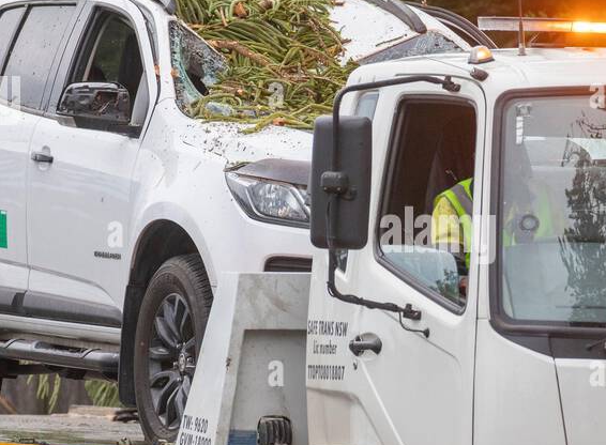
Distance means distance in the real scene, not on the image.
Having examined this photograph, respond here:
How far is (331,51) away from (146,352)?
2.19 meters

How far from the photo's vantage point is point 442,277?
15242mm

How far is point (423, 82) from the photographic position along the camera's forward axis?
16.0 meters

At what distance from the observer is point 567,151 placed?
15.0 m

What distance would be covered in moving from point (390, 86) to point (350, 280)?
0.69 m

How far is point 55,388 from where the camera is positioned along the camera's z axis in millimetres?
31376

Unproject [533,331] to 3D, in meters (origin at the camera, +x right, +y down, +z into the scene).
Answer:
(0.70, 0.33, 14.37)

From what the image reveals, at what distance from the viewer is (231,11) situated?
20.4 meters

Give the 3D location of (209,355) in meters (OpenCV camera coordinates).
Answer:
(-0.34, 0.48, 17.20)

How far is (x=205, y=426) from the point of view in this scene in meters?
17.1

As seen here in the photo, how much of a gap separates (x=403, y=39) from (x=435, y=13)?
0.95 metres

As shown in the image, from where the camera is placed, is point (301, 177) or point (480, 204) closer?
point (480, 204)

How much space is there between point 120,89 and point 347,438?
3.61 meters

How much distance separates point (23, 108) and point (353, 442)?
5.26 metres

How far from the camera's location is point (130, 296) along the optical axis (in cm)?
1906

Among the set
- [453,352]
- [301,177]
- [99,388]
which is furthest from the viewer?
[99,388]

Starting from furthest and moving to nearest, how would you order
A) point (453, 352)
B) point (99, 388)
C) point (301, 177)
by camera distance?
point (99, 388), point (301, 177), point (453, 352)

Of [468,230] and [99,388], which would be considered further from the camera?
[99,388]

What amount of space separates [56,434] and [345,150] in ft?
21.8

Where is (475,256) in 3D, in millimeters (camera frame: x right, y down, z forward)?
(537, 105, 14694)

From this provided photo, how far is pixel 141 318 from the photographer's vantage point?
18.8 meters

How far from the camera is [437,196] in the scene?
15949 mm

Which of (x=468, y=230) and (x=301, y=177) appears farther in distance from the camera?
(x=301, y=177)
